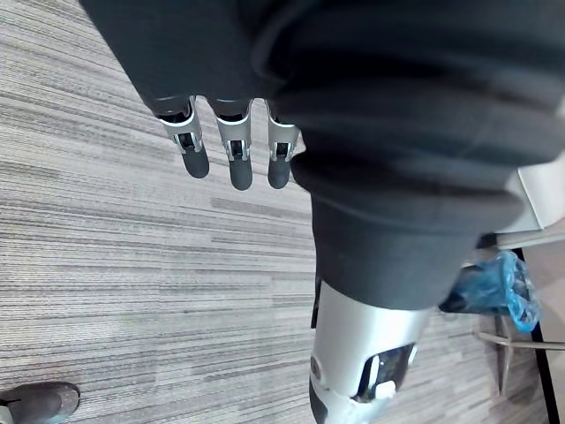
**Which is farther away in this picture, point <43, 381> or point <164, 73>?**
point <43, 381>

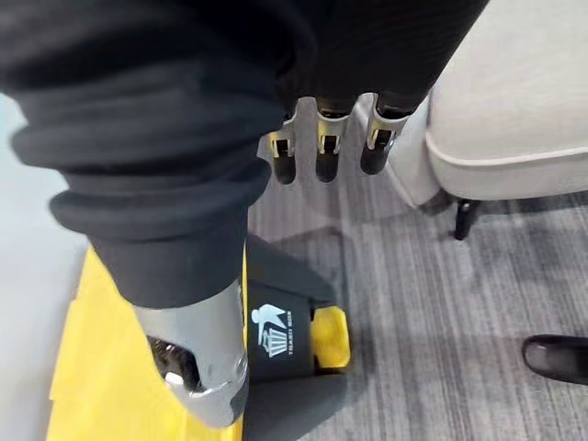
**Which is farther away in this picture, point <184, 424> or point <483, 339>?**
point <483, 339>

